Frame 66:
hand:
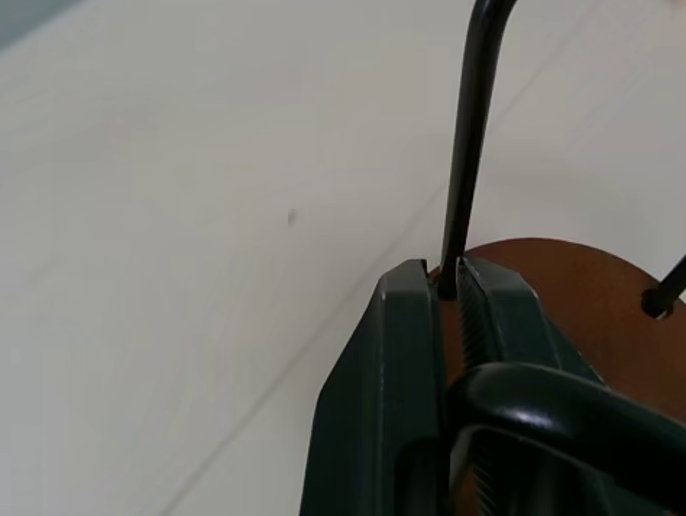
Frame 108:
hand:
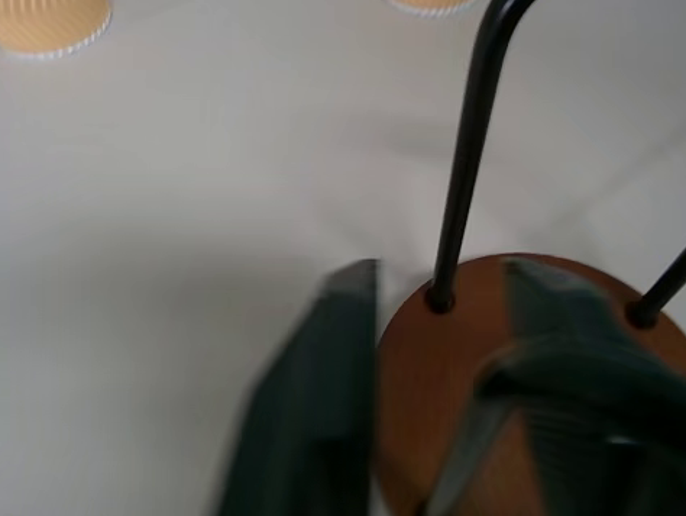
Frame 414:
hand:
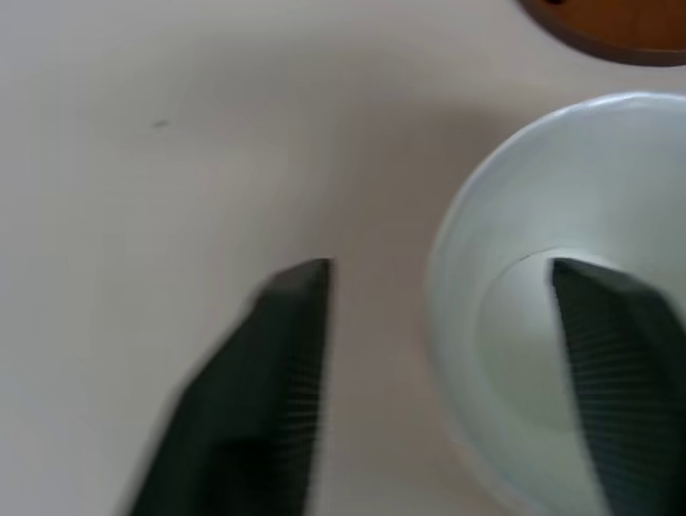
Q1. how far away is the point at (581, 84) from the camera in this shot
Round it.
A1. about 0.19 m

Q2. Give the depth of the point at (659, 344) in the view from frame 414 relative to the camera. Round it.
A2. about 0.07 m

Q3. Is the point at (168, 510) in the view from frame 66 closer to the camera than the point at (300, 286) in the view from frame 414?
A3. nope

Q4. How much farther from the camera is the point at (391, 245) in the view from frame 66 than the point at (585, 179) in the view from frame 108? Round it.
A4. 0.06 m

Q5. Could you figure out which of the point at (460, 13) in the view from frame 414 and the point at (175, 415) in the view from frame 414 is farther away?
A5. the point at (460, 13) in the view from frame 414

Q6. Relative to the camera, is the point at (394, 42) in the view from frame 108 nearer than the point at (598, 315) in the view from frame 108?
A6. nope

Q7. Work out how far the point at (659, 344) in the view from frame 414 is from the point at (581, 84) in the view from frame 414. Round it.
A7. about 0.15 m

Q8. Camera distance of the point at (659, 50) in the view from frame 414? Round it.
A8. about 0.18 m

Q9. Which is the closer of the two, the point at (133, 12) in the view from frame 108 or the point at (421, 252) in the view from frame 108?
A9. the point at (421, 252) in the view from frame 108

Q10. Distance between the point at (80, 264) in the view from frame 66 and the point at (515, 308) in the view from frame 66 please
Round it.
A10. about 0.30 m

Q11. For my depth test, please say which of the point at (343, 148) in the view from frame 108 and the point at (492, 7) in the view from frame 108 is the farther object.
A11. the point at (343, 148) in the view from frame 108

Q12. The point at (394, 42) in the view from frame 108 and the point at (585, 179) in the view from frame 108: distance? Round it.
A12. about 0.11 m

